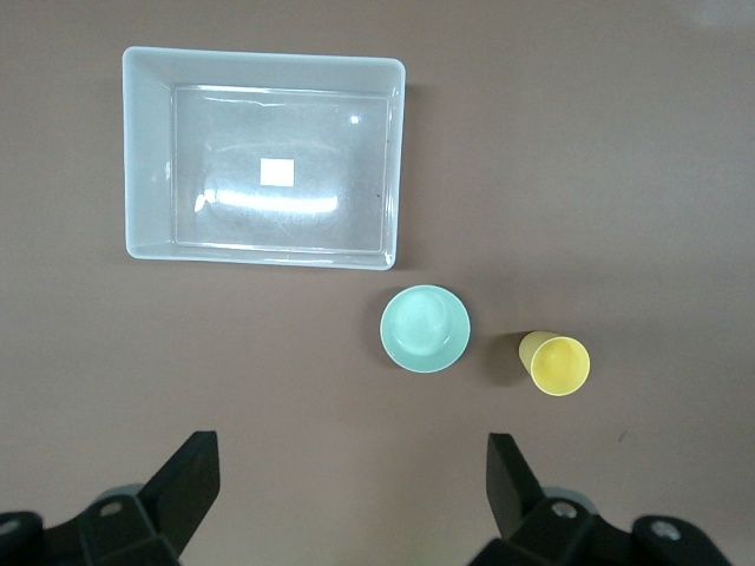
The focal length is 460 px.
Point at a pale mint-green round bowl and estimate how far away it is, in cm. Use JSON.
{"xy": [426, 329], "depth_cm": 65.4}
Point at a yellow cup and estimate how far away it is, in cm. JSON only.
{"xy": [557, 362], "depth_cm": 62.5}
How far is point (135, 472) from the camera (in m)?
0.679
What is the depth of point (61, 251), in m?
0.636
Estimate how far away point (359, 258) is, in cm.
63.0
